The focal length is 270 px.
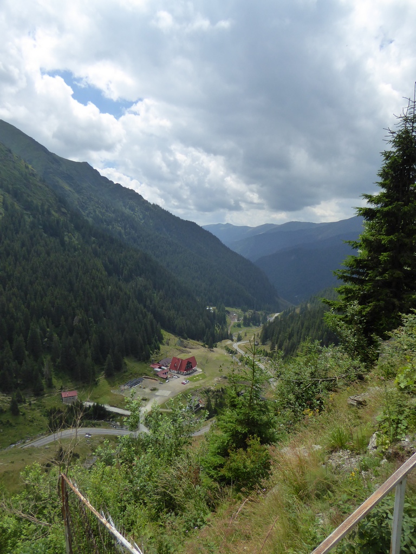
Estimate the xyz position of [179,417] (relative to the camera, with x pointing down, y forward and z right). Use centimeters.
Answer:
(760, 1429, -153)

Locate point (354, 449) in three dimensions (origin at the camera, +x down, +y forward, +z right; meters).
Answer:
(3.69, 5.66, 3.12)

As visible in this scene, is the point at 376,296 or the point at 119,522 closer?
the point at 119,522

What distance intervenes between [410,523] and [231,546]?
3818 mm

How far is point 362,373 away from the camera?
400 inches

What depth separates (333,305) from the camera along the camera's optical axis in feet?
45.1

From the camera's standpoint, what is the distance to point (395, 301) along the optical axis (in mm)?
11742

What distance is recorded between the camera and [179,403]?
16.2m

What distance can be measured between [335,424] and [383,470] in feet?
7.54

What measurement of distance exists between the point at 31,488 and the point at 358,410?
71.0ft

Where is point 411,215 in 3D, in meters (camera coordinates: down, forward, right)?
(-2.73, 11.80, 9.04)

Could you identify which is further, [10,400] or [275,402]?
[10,400]

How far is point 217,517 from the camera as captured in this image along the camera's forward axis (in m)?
6.58

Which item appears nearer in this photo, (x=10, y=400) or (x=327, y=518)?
(x=327, y=518)

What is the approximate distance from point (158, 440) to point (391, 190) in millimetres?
17416

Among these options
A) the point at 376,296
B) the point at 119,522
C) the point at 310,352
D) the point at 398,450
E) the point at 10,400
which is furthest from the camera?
the point at 10,400

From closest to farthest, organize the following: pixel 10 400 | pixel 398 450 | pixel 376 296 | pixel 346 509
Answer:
1. pixel 346 509
2. pixel 398 450
3. pixel 376 296
4. pixel 10 400

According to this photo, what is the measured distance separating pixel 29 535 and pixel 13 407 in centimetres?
7700

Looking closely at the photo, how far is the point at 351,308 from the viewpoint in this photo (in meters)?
12.5

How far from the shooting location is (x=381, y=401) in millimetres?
6352

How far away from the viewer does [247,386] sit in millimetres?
9352

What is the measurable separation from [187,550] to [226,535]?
1229 millimetres

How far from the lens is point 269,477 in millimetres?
6754
